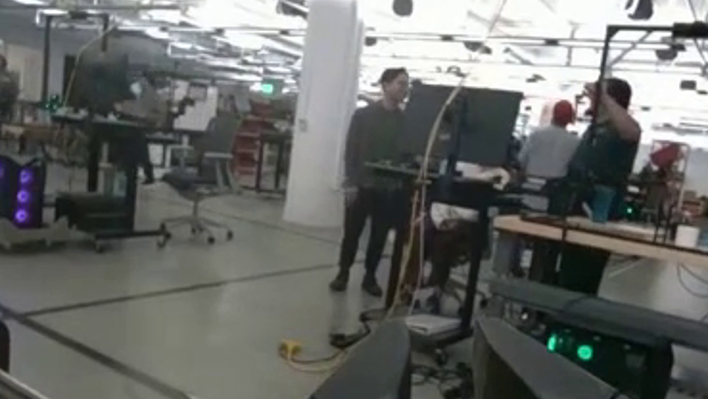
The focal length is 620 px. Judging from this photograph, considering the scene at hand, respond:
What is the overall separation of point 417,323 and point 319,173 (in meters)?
2.592

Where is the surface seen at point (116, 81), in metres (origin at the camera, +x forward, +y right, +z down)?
(4.806, -1.784, -0.881)

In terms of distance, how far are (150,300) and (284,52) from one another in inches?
120.14

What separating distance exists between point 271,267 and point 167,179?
1350 mm

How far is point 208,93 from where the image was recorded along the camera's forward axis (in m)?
5.427

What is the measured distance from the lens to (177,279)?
4.132m

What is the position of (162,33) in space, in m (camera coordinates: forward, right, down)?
(5.787, -1.728, -1.492)

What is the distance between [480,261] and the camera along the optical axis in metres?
3.410

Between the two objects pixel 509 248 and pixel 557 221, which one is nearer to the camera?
pixel 557 221

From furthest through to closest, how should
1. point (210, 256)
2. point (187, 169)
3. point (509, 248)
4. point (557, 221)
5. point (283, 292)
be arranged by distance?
1. point (187, 169)
2. point (210, 256)
3. point (283, 292)
4. point (509, 248)
5. point (557, 221)

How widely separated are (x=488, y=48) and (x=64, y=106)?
11.335ft

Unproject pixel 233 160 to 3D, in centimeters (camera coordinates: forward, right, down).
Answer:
(559.2, -106.2, -34.1)

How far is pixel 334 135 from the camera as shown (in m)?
5.667

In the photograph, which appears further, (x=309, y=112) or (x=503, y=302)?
(x=309, y=112)

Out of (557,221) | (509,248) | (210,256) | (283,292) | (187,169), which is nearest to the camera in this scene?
(557,221)

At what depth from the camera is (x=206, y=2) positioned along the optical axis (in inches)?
228.51

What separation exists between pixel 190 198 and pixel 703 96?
13.670 feet

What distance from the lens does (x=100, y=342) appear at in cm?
291.4

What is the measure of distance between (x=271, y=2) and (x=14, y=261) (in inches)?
124.93

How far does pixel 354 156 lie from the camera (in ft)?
11.780

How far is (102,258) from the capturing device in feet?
14.590

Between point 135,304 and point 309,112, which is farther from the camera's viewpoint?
point 309,112

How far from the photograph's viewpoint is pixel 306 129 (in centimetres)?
569.9
